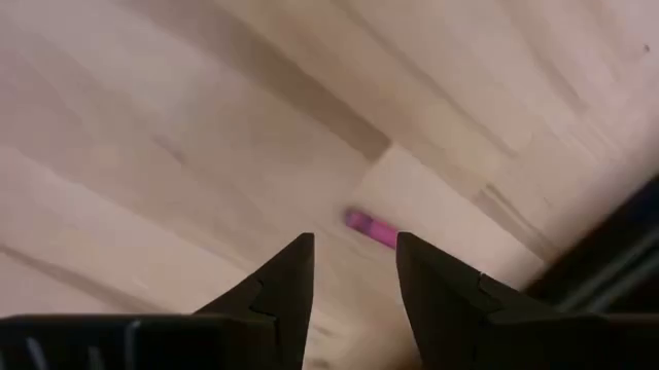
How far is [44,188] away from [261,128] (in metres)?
0.094

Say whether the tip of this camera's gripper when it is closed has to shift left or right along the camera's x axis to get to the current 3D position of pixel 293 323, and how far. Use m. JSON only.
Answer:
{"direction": "left", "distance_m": 0.018}

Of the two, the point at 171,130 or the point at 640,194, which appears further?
the point at 640,194

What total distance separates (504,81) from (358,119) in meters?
0.062

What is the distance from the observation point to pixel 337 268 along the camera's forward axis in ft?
0.553

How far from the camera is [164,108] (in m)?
0.128

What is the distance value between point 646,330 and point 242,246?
0.144 metres

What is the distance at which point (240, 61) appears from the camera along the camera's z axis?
124mm

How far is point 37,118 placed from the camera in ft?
0.412

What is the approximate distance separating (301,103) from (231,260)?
3.25 inches

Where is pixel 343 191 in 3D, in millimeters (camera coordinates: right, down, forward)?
(7, 2, 151)

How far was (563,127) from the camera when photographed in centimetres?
14.7

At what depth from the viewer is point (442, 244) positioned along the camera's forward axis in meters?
0.168

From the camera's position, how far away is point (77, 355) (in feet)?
0.117

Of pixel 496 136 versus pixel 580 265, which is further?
pixel 580 265

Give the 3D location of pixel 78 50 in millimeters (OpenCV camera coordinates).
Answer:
(-88, -49, 117)

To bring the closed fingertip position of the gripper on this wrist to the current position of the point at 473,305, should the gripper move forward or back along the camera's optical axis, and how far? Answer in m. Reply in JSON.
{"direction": "back", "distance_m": 0.047}

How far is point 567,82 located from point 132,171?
0.186 m

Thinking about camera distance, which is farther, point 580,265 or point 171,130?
point 580,265

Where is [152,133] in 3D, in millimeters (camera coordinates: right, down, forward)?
(-69, -22, 132)

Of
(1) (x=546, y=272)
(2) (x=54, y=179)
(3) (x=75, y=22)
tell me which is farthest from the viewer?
(1) (x=546, y=272)

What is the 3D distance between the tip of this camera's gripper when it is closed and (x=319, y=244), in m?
0.055

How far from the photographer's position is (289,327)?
66 millimetres

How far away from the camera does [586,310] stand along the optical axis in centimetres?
17.2

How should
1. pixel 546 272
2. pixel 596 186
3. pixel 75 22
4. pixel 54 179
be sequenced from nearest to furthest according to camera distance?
pixel 75 22 < pixel 54 179 < pixel 596 186 < pixel 546 272

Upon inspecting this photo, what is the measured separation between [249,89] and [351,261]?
0.309 ft

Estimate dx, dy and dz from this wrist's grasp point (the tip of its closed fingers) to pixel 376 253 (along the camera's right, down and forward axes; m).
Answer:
(0.014, 0.014, 0.058)
